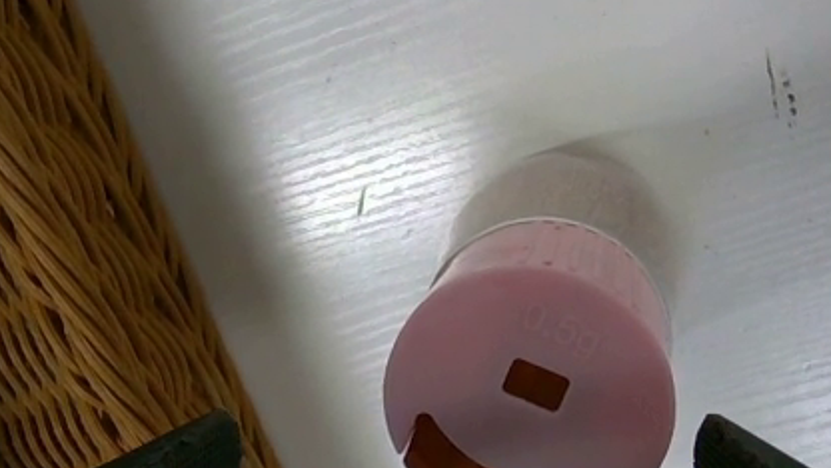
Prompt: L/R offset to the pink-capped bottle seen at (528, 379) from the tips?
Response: Best guess: 1.1 cm right.

